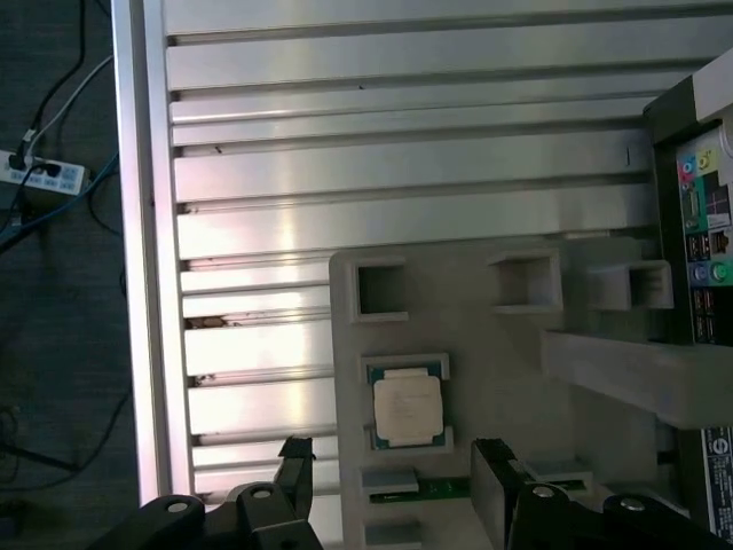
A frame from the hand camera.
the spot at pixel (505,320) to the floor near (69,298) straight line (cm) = 116.6
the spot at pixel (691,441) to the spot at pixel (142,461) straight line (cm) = 36.7
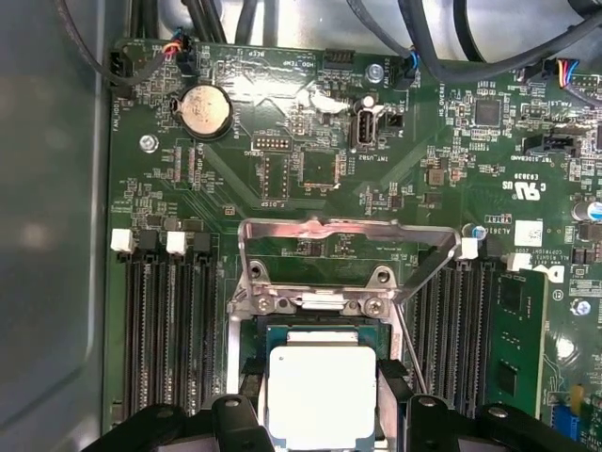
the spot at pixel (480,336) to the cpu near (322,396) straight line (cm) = 7.6
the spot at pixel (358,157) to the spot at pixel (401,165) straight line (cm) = 1.9
